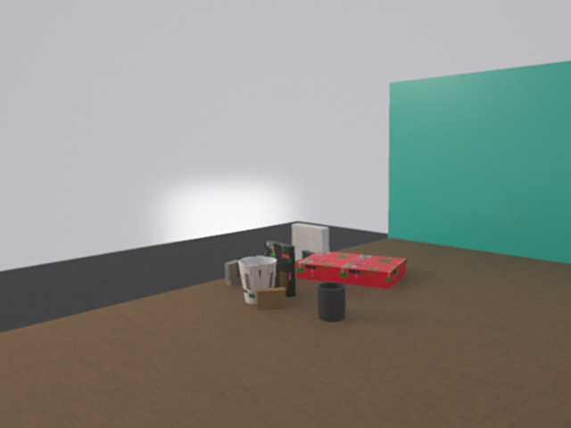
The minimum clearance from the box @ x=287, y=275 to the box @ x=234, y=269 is 80 mm.
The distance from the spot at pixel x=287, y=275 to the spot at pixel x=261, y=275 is 72 mm.
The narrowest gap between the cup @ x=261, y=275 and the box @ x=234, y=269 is 90 mm.
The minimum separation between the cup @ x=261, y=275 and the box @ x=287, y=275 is 20 mm.
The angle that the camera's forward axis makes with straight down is 82 deg.
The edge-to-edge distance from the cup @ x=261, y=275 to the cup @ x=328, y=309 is 113 mm.
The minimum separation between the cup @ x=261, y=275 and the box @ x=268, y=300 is 10 mm.
